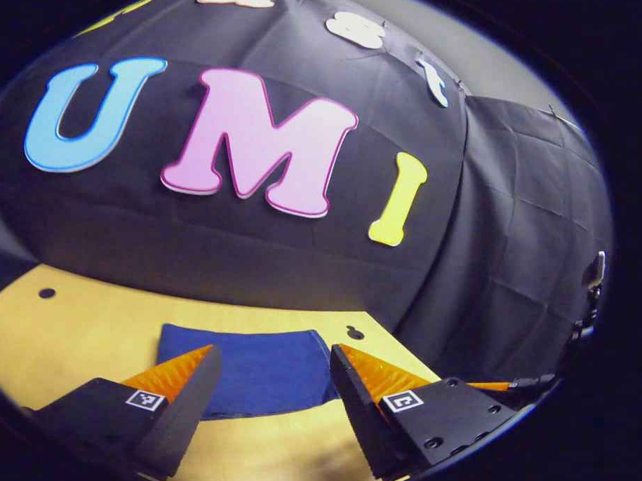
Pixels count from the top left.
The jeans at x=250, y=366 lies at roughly 31.1 centimetres from the camera.
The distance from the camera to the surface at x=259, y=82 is 27.8 centimetres.
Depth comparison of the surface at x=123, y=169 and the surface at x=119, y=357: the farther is the surface at x=123, y=169.
